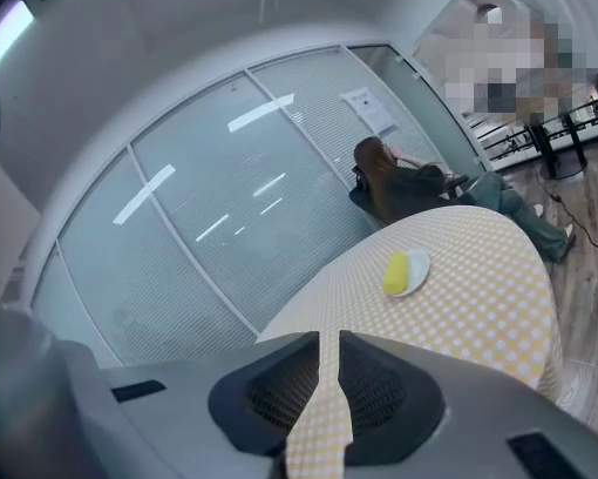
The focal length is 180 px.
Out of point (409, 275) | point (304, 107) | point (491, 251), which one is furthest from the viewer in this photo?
point (304, 107)

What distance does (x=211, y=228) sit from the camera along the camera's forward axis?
3.497ft

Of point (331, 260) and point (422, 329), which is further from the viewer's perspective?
point (331, 260)

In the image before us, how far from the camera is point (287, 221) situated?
112.3 centimetres

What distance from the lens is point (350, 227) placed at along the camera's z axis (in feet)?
3.805

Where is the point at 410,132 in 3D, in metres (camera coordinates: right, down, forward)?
(0.983, -1.004, 1.281)

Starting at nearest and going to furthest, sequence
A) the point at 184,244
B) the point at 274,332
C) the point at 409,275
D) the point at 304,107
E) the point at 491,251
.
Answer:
the point at 491,251 → the point at 409,275 → the point at 274,332 → the point at 184,244 → the point at 304,107

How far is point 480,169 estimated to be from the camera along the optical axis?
4.680 ft

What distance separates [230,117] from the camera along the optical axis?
113.4 centimetres

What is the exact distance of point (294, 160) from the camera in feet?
3.799

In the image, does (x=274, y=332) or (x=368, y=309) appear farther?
(x=274, y=332)

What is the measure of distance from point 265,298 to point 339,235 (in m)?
0.623

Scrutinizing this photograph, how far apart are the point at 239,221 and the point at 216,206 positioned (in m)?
0.181

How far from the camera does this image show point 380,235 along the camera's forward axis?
0.763 meters

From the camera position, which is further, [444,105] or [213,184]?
[444,105]

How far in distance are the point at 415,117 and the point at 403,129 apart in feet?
1.190

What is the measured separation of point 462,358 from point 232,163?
1.330 meters

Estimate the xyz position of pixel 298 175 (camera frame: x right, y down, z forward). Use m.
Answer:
(-0.010, -0.425, 1.153)

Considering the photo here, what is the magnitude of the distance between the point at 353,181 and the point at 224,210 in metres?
0.879

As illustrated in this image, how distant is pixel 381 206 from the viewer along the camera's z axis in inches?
34.09

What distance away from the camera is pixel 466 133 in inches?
55.51

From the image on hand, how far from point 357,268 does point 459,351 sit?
0.513 m

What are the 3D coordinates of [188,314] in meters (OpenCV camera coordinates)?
(-0.707, 0.453, 0.997)
